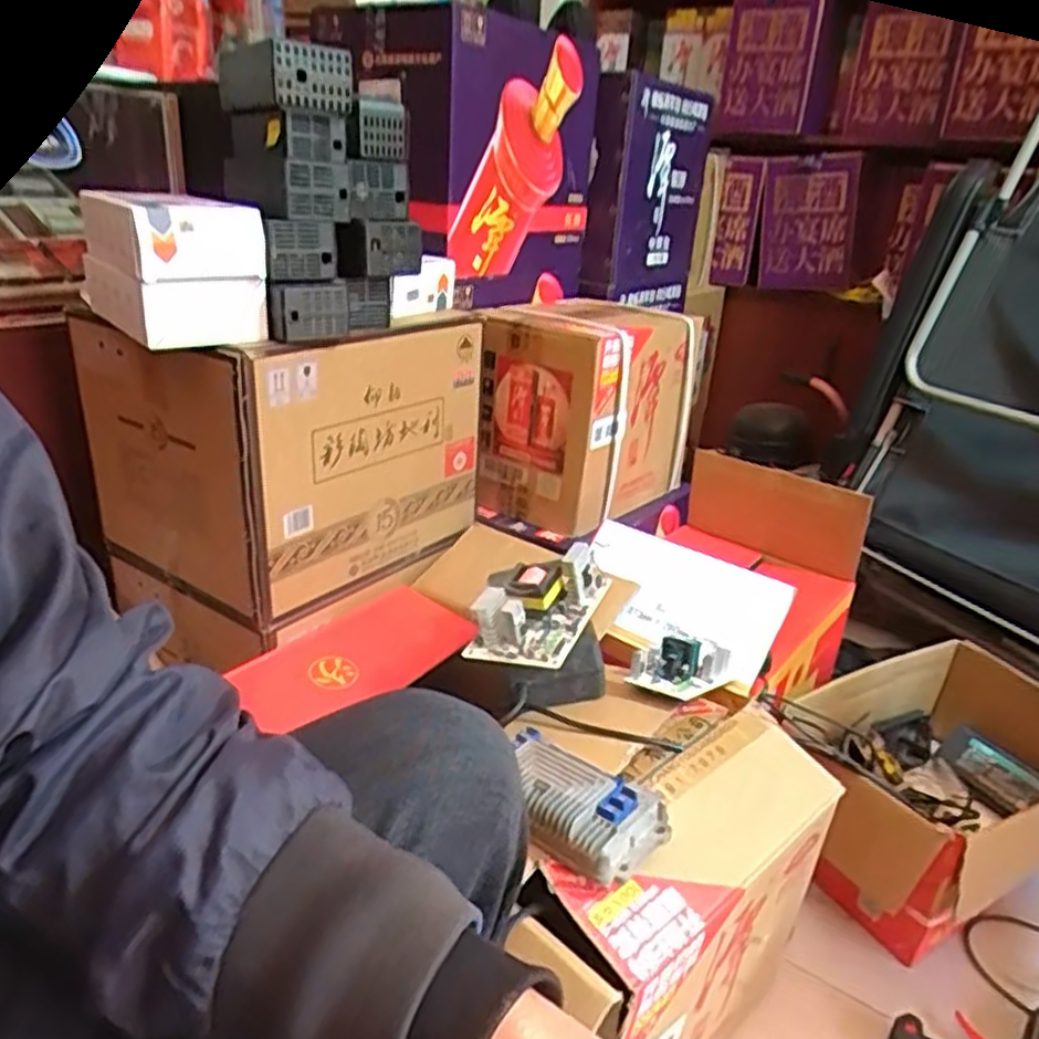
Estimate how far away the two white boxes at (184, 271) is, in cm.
80.9
